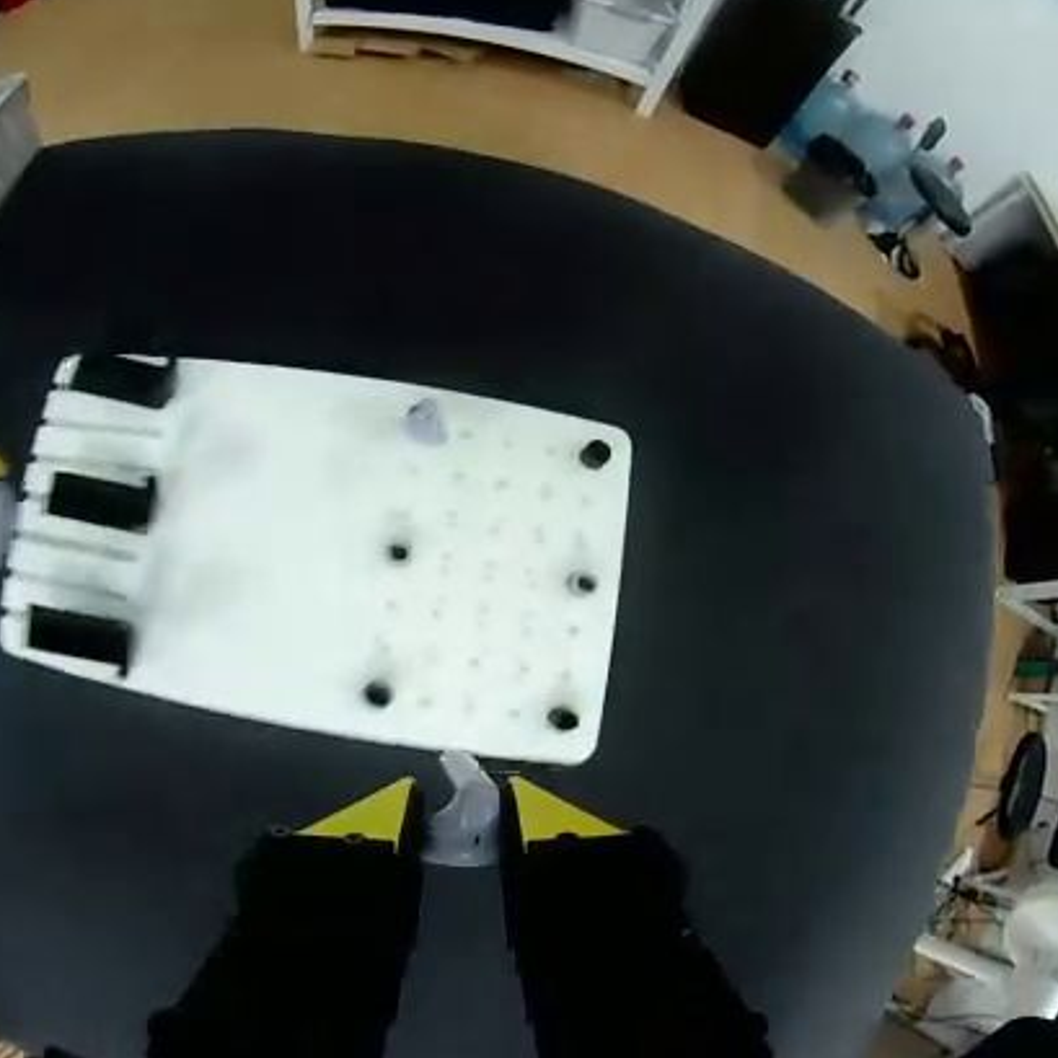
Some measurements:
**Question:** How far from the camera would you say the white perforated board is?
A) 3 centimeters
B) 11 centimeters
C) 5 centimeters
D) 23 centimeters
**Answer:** D) 23 centimeters

